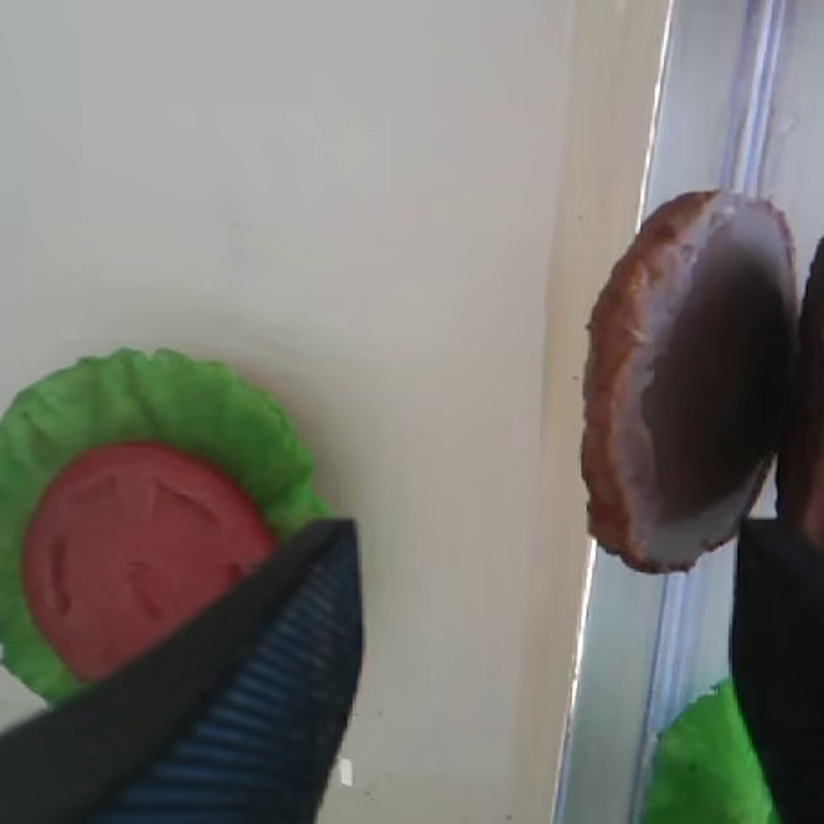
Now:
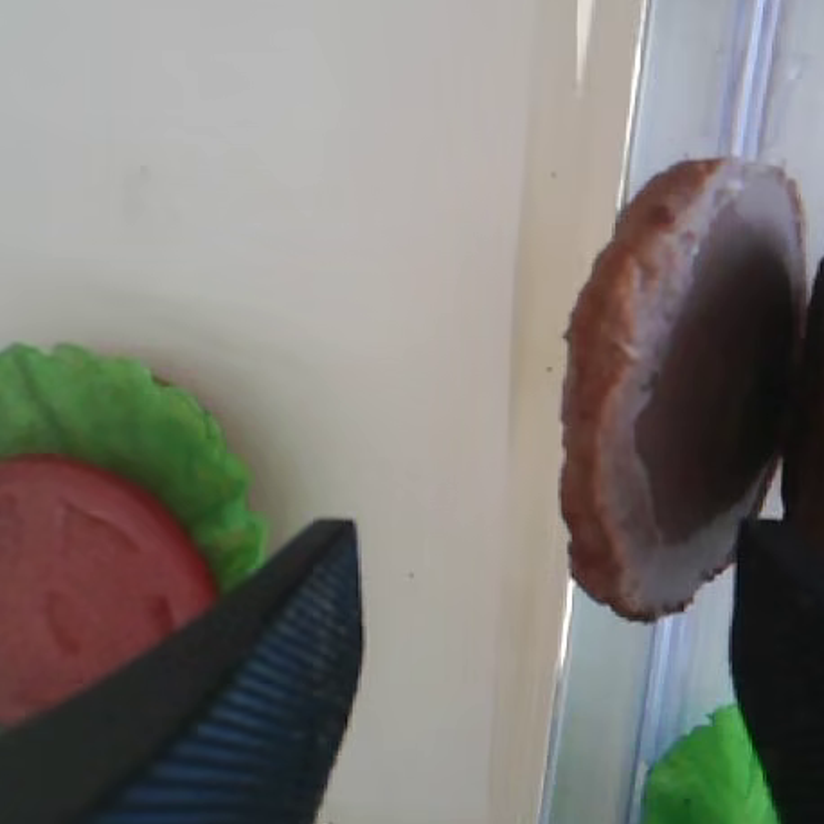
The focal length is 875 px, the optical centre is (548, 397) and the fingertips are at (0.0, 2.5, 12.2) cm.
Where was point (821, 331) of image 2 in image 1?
[804, 338]
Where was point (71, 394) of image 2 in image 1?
[166, 391]
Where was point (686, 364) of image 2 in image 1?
[686, 352]
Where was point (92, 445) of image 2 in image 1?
[183, 434]
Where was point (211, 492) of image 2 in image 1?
[281, 476]
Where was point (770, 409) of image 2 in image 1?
[764, 409]
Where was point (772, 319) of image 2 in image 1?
[765, 327]
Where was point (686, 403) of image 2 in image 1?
[686, 388]
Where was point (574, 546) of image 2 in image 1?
[592, 502]
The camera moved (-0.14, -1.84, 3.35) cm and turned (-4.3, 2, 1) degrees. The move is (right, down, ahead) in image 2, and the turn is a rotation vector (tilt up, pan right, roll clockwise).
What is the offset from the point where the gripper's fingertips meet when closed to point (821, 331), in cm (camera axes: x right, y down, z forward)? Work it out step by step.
In image 1: (804, 338)
Lens distortion: small
Corrected for the turn = (804, 338) rotated by (4.3, -2, -1) degrees = (771, 268)
Parallax in y = 268 - 331 = -63 px
Pixels from centre = 268 - 397 = -129 px
Depth = (focal length · move down - pixels from centre · move ahead) / parallax = (875 · (-1.84) - (-129) · 3.35) / (-63) = (-1610 - (-432.15)) / (-63) = -1177.85 / (-63) = 18.7 cm
Right of the camera = (x - centre x) · depth / focal length = (821 - 548) · 18.7 / 875 = 5.8 cm
Down from the camera = (y - centre y) · depth / focal length = (331 - 397) · 18.7 / 875 = -1.4 cm
From the fingertips = (right, down, depth) - fingertips = (5.8, -1.4, 18.7) - (0.0, 2.5, 12.2) = (5.8, -3.9, 6.5) cm
If I closed now, would that point be between the fingertips? no
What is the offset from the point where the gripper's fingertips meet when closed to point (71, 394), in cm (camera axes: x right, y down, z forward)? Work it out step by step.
In image 1: (166, 391)
Lens distortion: small
Corrected for the turn = (166, 391) rotated by (4.3, -2, -1) degrees = (127, 332)
Parallax in y = 332 - 394 = -62 px
Pixels from centre = 332 - 397 = -65 px
Depth = (focal length · move down - pixels from centre · move ahead) / parallax = (875 · (-1.84) - (-65) · 3.35) / (-62) = (-1610 - (-217.75)) / (-62) = -1392.25 / (-62) = 22.5 cm
Right of the camera = (x - centre x) · depth / focal length = (71 - 548) · 22.5 / 875 = -12.3 cm
Down from the camera = (y - centre y) · depth / focal length = (394 - 397) · 22.5 / 875 = -0.1 cm
From the fingertips = (right, down, depth) - fingertips = (-12.3, -0.1, 22.5) - (0.0, 2.5, 12.2) = (-12.3, -2.6, 10.3) cm
If I closed now, would that point be between the fingertips? no
